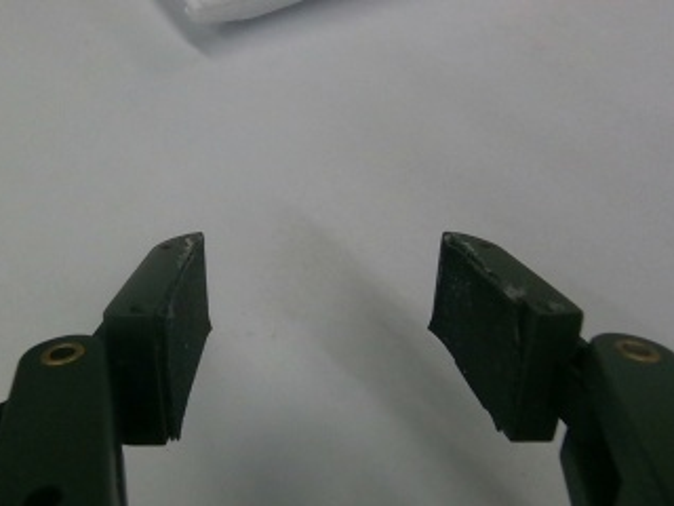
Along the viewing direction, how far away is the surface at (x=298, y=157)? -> 16.4 cm
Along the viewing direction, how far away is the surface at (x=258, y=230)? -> 15.3 cm
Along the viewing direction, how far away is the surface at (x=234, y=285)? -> 14.6 cm
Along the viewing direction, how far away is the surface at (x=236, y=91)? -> 18.0 cm
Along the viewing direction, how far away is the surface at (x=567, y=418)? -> 7.3 cm
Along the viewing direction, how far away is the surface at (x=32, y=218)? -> 16.4 cm
